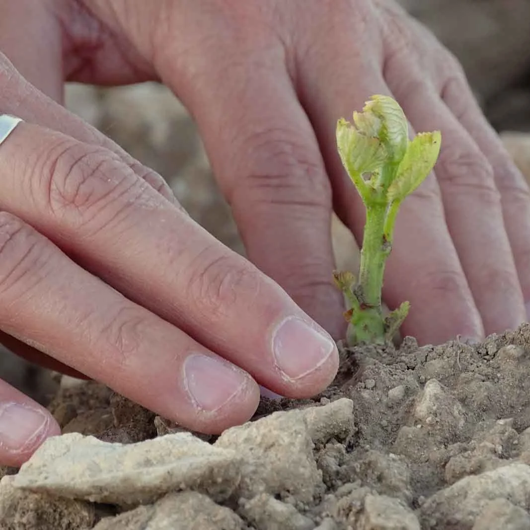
The distance between the camera and the green seedling comes out to 297 mm.
Of the light-colored stone at 129,469 and the unfurling leaf at 415,165, the one in front from the camera's view is the light-colored stone.
The camera is separated from the spot at 292,321 by 300 mm.
The spot at 151,216 is at a depth of 312 mm.
Looking through the camera, the spot at 27,296 is about 305 mm away.
The spot at 408,173 appears at a camera distance of 293 mm.
